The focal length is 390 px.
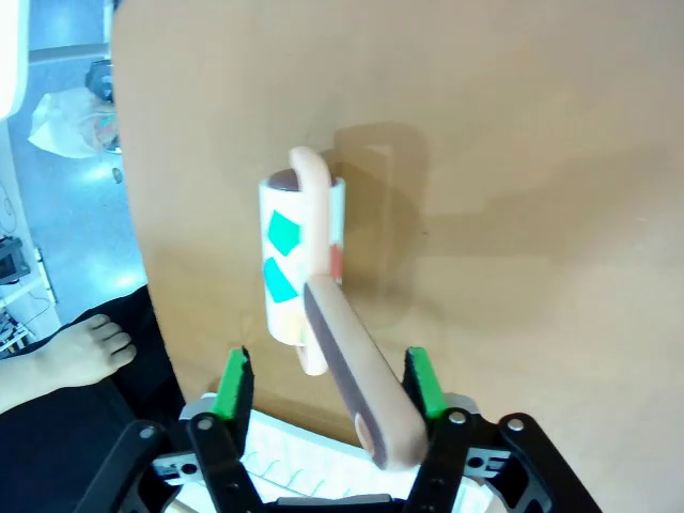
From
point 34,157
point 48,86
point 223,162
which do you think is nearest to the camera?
point 223,162

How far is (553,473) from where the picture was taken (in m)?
0.074

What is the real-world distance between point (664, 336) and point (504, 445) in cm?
19.8

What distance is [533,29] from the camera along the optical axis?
0.156 metres

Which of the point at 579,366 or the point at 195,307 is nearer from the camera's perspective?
the point at 579,366

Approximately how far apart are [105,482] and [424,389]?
0.322 ft

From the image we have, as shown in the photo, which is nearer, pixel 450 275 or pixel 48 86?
pixel 450 275

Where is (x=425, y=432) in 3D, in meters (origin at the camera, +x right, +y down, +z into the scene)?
(0.024, 0.049, 0.104)

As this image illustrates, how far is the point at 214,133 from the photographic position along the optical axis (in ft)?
0.847

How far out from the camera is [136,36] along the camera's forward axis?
24.5 centimetres

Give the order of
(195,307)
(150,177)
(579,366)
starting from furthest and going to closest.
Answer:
(195,307) > (150,177) > (579,366)

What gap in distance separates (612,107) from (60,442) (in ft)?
2.384

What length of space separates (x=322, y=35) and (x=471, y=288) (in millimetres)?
179

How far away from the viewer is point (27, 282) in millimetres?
2309

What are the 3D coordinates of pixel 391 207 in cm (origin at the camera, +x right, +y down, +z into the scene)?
(3.0, -3.4, 23.1)

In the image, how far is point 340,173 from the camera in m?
0.234

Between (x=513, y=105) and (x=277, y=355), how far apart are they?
0.876ft

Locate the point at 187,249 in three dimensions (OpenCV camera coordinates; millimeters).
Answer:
(-135, -12, 319)

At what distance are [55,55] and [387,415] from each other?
1358mm

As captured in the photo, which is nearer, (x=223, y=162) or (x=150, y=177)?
(x=223, y=162)

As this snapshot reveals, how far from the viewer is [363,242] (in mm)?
248

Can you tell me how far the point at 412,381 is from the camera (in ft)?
0.434

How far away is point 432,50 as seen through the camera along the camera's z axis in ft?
0.598
